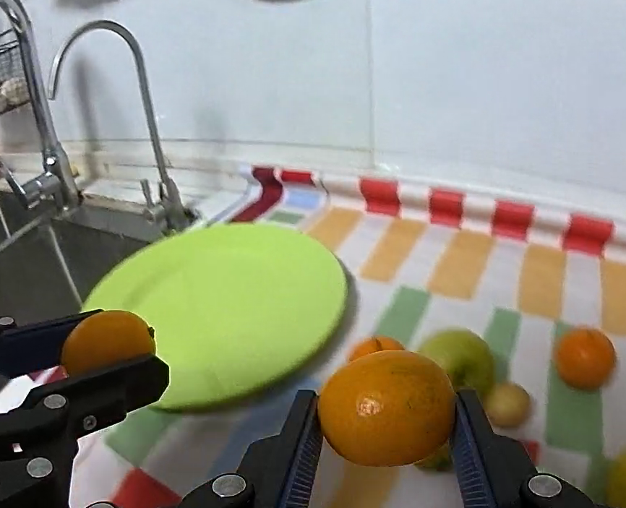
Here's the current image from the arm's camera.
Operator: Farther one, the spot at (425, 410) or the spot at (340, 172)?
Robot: The spot at (340, 172) is the farther one.
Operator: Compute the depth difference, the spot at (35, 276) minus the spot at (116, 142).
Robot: Something like -0.165 m.
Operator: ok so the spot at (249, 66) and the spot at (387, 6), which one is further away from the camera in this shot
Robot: The spot at (249, 66) is the more distant one.
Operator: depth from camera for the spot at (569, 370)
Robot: Depth: 0.237 m.
